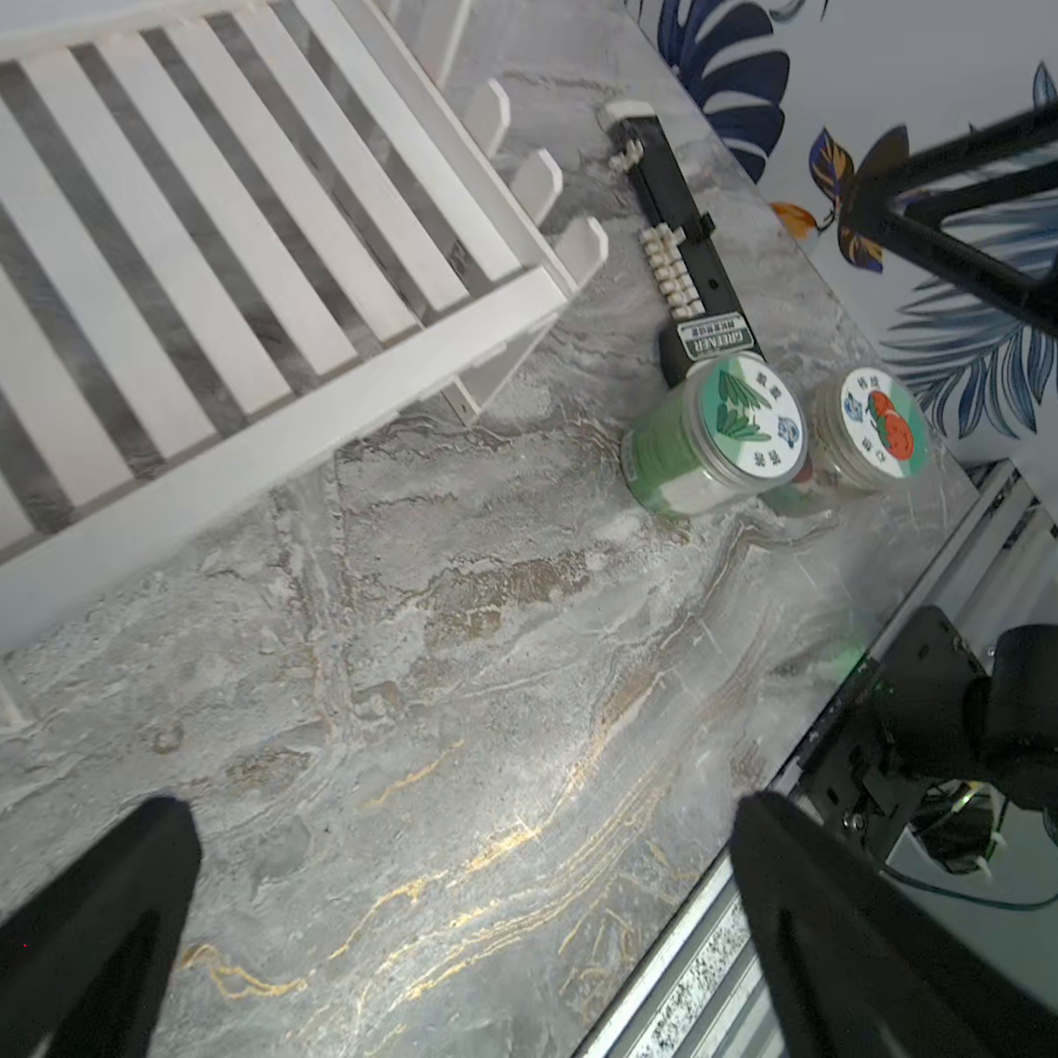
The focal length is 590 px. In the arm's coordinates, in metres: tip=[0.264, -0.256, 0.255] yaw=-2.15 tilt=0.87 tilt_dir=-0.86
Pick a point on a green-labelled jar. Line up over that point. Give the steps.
Green-labelled jar: pixel (717, 446)
Spot straight below the gripper: (320, 759)
Offset right in the image ≈ 0.209 m
Offset up in the image ≈ 0.162 m
Image right, in the arm's axes = (cos(yaw), sin(yaw)) = (cos(-2.15), sin(-2.15)) = (-0.547, -0.837)
Image up, in the arm's axes = (-sin(yaw), cos(yaw)) = (0.837, -0.547)
Move = offset right · image right + offset up · image up = 0.209 · (-0.547, -0.837) + 0.162 · (0.837, -0.547) = (0.021, -0.264) m
Target = tip + move = (0.264, -0.256) + (0.021, -0.264) = (0.285, -0.520) m
Distance to move = √(0.021² + (-0.264)²) = 0.265 m
Lined up to begin with (within 0.02 m)? 0.265 ≥ 0.02, so no
